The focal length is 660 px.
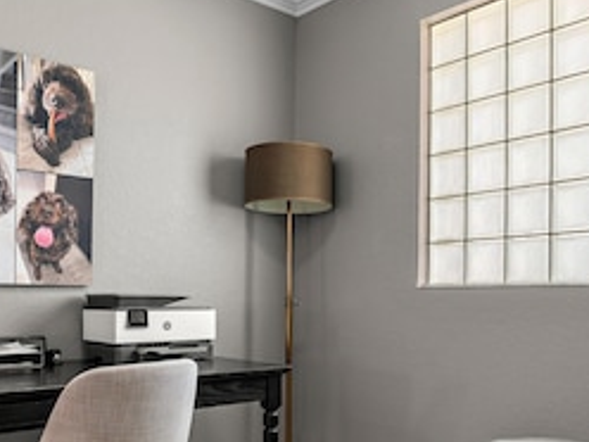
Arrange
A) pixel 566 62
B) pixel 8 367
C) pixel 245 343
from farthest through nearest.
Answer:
1. pixel 245 343
2. pixel 566 62
3. pixel 8 367

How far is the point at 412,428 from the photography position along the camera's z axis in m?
2.83

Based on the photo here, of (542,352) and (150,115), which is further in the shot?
(150,115)

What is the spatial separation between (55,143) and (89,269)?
20.2 inches

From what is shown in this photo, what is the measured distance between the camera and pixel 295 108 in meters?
3.61

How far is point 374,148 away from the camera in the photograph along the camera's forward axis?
3169 mm

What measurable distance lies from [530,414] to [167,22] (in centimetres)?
230

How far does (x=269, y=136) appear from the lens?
137 inches

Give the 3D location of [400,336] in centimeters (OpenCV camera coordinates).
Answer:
(48, 53, 293)

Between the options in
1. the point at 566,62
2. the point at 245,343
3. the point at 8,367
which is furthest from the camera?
the point at 245,343

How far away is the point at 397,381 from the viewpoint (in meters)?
2.91

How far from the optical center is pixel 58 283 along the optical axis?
2611mm

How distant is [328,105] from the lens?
3.42m

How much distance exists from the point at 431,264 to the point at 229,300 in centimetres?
99

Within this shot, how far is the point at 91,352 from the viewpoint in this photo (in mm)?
2560

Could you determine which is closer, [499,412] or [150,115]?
[499,412]

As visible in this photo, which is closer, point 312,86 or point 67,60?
point 67,60

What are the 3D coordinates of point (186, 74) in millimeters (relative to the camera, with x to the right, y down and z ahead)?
(-504, -653, 3178)

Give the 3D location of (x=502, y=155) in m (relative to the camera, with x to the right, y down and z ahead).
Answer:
(0.85, -0.25, 2.79)

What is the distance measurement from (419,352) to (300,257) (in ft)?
2.88

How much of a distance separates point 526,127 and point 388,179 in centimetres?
64

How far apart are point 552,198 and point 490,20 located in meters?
0.82

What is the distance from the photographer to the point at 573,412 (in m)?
2.31
